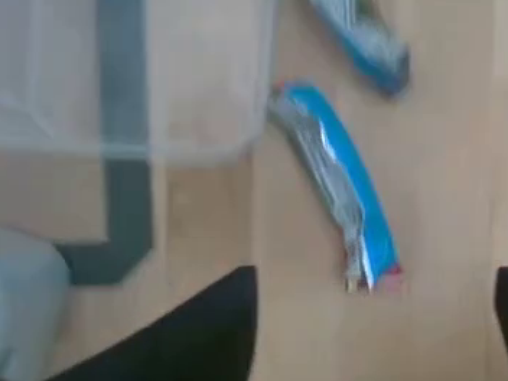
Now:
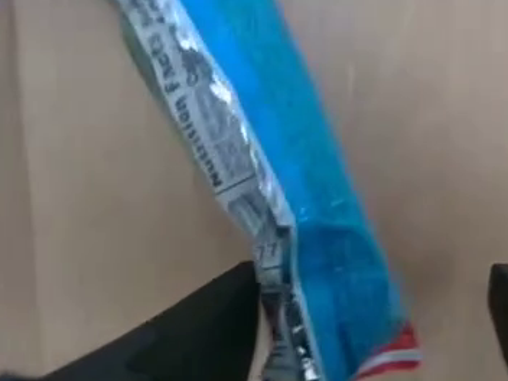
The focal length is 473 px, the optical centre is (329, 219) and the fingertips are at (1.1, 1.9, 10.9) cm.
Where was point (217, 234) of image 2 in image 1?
[324, 236]
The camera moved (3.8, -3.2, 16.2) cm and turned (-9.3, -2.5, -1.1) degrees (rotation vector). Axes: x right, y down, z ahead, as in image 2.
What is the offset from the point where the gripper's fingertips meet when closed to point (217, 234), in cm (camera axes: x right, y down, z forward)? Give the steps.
In image 1: (324, 236)
Lens distortion: small
Without the rotation = (324, 236) rotated by (9.3, 2.5, 1.1) degrees = (345, 159)
Disparity in x = 345 - 217 = 128 px
Pixels from centre = 345 - 329 = 16 px
Depth = (focal length · move right - pixels from centre · move ahead) / disparity = (473 · 3.8 - 16 · 16.2) / 128 = (1797.4 - 259.2) / 128 = 1538.2 / 128 = 12.0 cm
Right of the camera = (x - centre x) · depth / focal length = (217 - 329) · 12.0 / 473 = -2.8 cm
Down from the camera = (y - centre y) · depth / focal length = (234 - 219) · 12.0 / 473 = 0.4 cm
From the fingertips = (right, down, depth) - fingertips = (-2.8, 0.4, 12.0) - (1.1, 1.9, 10.9) = (-3.9, -1.5, 1.1) cm
Would the fingertips close on that exact spot? no
